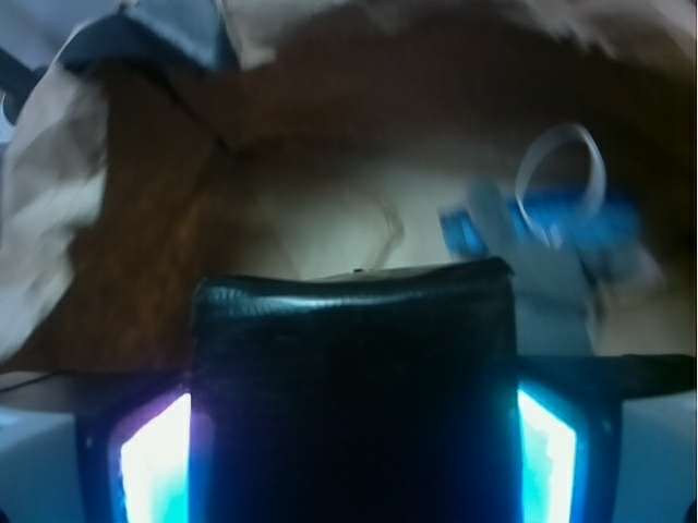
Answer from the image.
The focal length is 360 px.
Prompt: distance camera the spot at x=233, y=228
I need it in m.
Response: 0.182 m

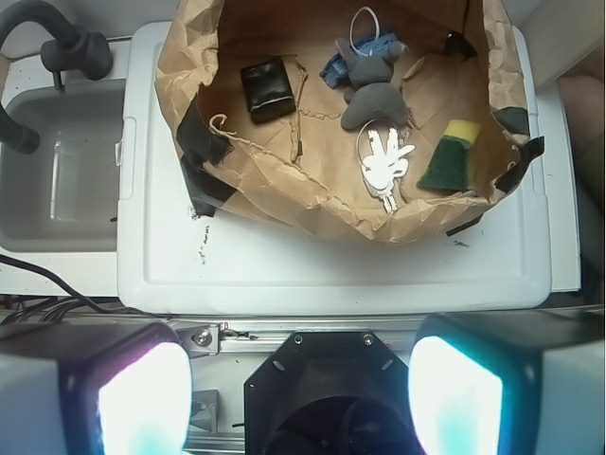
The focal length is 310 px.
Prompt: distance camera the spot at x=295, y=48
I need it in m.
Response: 0.303 m

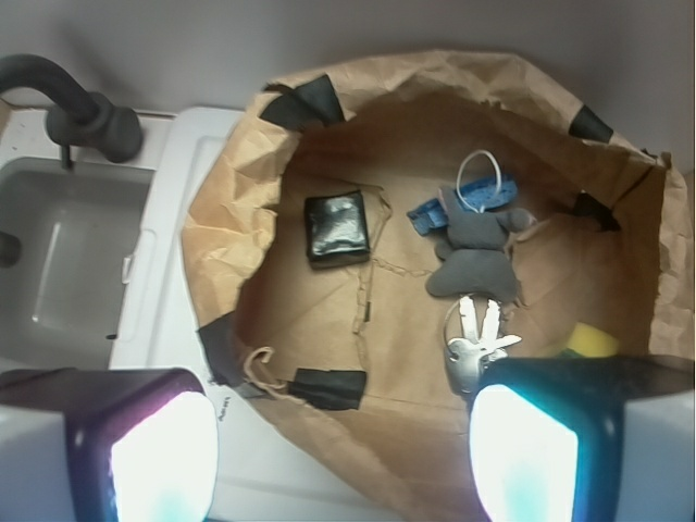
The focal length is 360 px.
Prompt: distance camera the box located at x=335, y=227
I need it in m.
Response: 0.238 m

